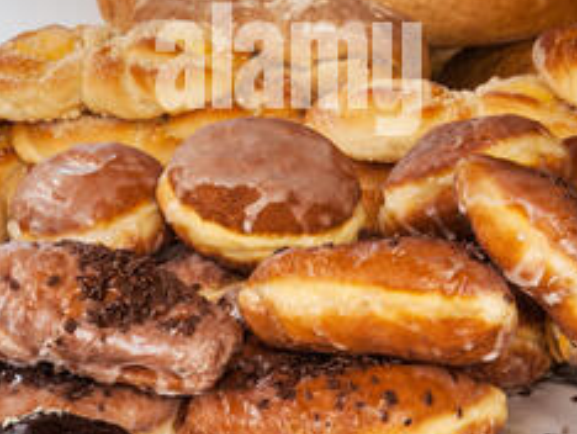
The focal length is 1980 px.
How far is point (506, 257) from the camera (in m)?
0.988
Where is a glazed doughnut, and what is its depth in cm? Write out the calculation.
Position in the image: (339, 417)
Edge pixels: (183, 422), (504, 413)
Span in the image = sqrt((504 - 183)**2 + (422 - 413)**2) = 321 px
Physical span ~ 15.8 cm
Distance from the camera = focal length * physical span / span in the image = 1980 * 15.8 / 321 = 97.5 cm
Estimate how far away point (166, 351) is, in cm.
96.7
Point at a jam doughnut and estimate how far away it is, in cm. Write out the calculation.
Position in the image: (260, 191)
Edge pixels: (159, 188), (361, 193)
Span in the image = sqrt((361 - 159)**2 + (193 - 188)**2) = 202 px
Physical span ~ 10.5 cm
Distance from the camera = focal length * physical span / span in the image = 1980 * 10.5 / 202 = 102.9 cm
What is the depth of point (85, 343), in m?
0.966
